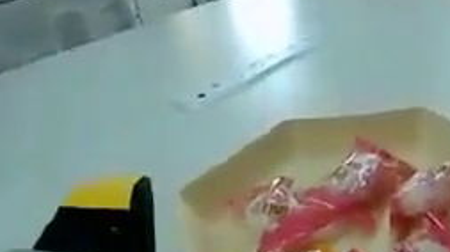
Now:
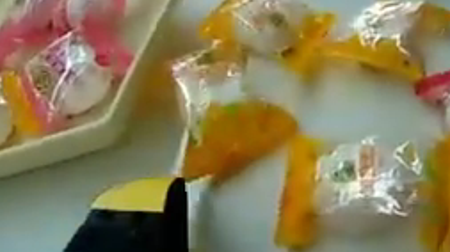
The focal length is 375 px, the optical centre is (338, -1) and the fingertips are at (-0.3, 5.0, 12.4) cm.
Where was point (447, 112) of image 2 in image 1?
out of view
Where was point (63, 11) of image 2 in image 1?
[399, 198]
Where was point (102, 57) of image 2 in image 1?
out of view
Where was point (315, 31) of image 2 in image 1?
out of view
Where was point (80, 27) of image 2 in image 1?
[428, 221]
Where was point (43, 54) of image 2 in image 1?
[393, 246]
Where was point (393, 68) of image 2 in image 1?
out of view
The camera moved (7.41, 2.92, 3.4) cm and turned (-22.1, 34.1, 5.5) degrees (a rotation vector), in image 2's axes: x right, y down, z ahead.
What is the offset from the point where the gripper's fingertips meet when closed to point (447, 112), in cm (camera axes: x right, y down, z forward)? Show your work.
Same point in image 1: out of view, so can't triangulate
Depth by eye ~ 14.3 cm
Right of the camera ~ 4.4 cm
Down from the camera ~ 4.6 cm
Offset = (right, down, depth) - fingertips = (4.4, 4.6, 14.3) - (-0.3, 5.0, 12.4) = (4.7, -0.4, 1.9) cm
If I closed now, would that point be between the fingertips? no
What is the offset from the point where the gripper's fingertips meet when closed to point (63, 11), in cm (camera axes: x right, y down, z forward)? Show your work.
Same point in image 1: (399, 198)
Lens distortion: too large to triangulate
Depth by eye ~ 16.3 cm
Right of the camera ~ -14.9 cm
Down from the camera ~ 0.7 cm
Offset = (right, down, depth) - fingertips = (-14.9, 0.7, 16.3) - (-0.3, 5.0, 12.4) = (-14.6, -4.3, 3.9) cm
If I closed now, would that point be between the fingertips? no
